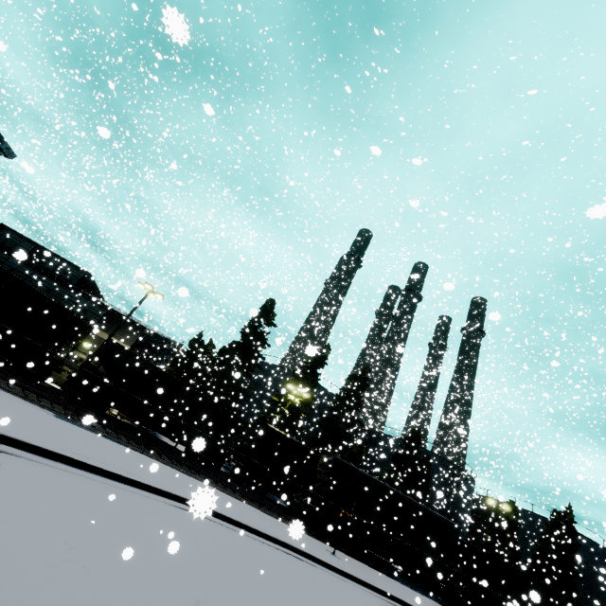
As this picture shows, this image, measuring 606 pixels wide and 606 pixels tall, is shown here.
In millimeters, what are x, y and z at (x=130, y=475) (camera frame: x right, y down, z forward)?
(-5512, 5512, 9664)

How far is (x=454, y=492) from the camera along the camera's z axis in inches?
1527

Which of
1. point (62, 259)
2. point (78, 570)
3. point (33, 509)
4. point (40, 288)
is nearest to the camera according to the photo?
point (78, 570)

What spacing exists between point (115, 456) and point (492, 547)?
3741cm

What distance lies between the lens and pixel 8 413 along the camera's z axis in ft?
30.4

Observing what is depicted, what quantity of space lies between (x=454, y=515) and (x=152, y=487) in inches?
1713

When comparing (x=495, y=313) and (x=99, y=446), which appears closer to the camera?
(x=495, y=313)

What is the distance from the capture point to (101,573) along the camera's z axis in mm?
4691

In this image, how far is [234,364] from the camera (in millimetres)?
35625

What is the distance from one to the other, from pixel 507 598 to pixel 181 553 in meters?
26.7

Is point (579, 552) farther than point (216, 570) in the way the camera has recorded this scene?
Yes

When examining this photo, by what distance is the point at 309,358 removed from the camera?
113ft

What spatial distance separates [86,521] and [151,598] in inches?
92.5

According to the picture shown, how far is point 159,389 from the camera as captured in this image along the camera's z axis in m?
7.95

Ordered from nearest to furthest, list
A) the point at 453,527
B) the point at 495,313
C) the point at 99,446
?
the point at 495,313
the point at 99,446
the point at 453,527

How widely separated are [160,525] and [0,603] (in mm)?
5454

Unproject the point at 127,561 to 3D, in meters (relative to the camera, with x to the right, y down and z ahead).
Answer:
(-3.13, 4.61, 5.40)

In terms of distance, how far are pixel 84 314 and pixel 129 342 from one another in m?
4.99

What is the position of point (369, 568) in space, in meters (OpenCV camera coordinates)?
(4.06, 16.13, 18.41)

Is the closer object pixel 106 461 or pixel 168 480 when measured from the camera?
pixel 106 461

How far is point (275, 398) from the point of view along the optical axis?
1259 inches

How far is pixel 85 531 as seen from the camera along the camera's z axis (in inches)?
222

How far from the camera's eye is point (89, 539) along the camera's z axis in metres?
5.45
